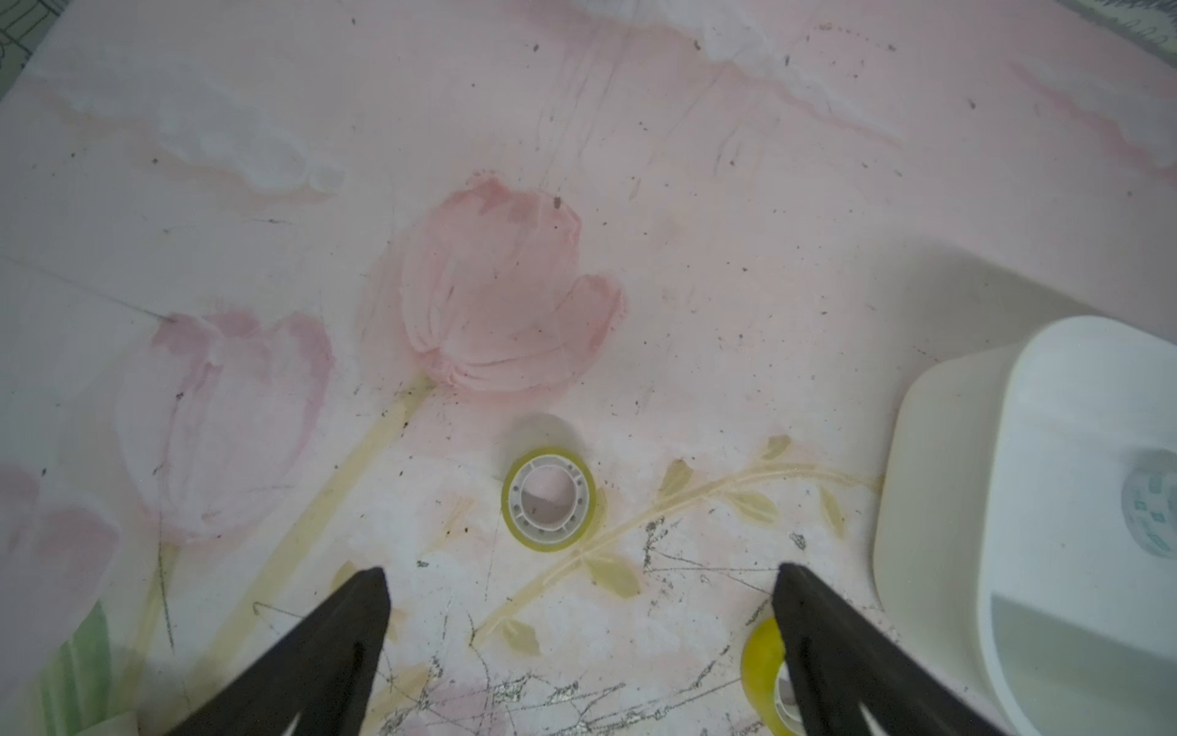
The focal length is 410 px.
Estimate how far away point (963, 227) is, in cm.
25.0
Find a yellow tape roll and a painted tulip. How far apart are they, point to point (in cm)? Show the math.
Yellow tape roll: at (541, 532), depth ≈ 18.9 cm
Painted tulip: at (218, 407), depth ≈ 18.7 cm
Gap in the image plane ≈ 15.5 cm
Depth gap = 18.9 - 18.7 = 0.2 cm
Distance = √(gap in the image plane² + depth gap²) = √(15.5² + 0.2²) = 15.5 cm
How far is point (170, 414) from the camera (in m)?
0.184
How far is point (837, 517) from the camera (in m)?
0.215
